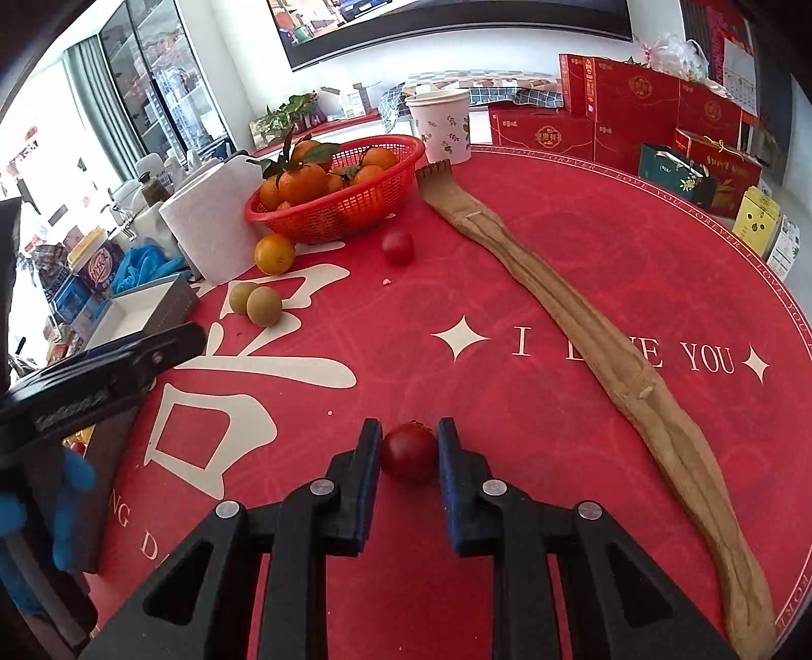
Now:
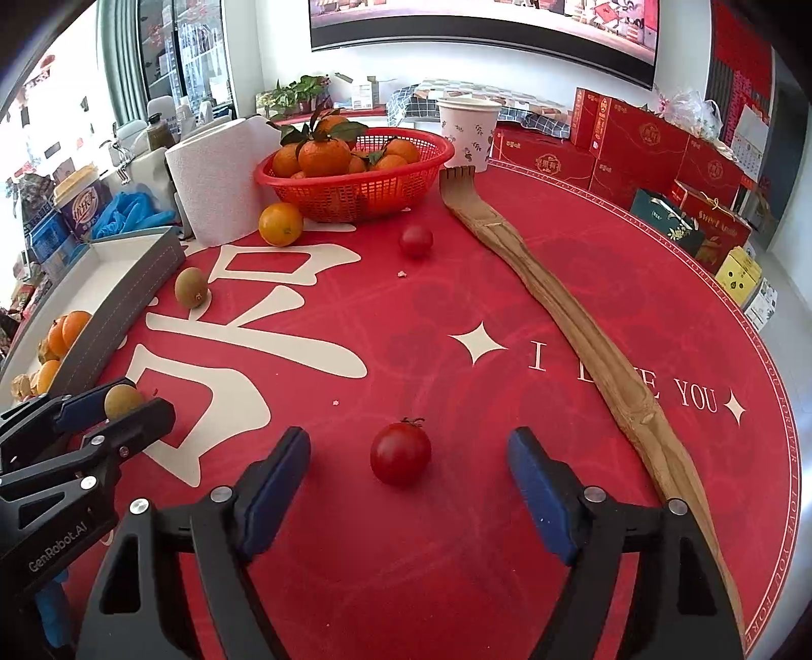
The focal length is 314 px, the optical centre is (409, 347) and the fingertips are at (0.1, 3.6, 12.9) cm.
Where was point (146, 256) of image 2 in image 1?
[162, 303]
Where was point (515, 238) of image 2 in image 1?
[496, 224]
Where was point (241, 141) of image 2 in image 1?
[227, 183]
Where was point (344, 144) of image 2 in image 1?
[317, 168]
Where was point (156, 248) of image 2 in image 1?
[169, 295]
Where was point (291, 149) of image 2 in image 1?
[272, 181]
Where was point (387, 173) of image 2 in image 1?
[360, 187]
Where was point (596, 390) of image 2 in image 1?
[587, 369]
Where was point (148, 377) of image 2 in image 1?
[177, 412]
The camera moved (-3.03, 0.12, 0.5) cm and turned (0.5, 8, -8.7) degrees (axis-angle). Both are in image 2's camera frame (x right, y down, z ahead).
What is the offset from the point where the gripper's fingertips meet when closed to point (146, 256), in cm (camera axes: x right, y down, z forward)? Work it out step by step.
Match in image 1: (162, 303)
Lens distortion: too large to triangulate
Estimated depth ~ 17.1 cm
Right of the camera ~ -20.2 cm
Down from the camera ~ -7.0 cm
From the fingertips = (right, down, depth) - fingertips = (-20.2, -7.0, 17.1) - (0.1, 3.6, 12.9) = (-20.3, -10.6, 4.2) cm
Between the fingers? no
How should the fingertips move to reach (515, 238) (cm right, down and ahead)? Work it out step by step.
Match in image 1: (496, 224)
Lens distortion: small
With the camera's turn undone = (496, 224) rotated by (-0.5, -8, 8.7) degrees = (467, 242)
Disparity in x = 467 - 515 = -48 px
Pixels from centre = 467 - 409 = 58 px
Depth = (focal length * move right - pixels from centre * move ahead) / disparity = (314 * (-3.03) - 58 * 0.5) / (-48) = (-951.42 - 29) / (-48) = -980.42 / (-48) = 20.4 cm
Right of the camera ~ 7.6 cm
Down from the camera ~ -7.7 cm
From the fingertips = (right, down, depth) - fingertips = (7.6, -7.7, 20.4) - (0.1, 3.6, 12.9) = (7.5, -11.3, 7.5) cm
Between the fingers? no
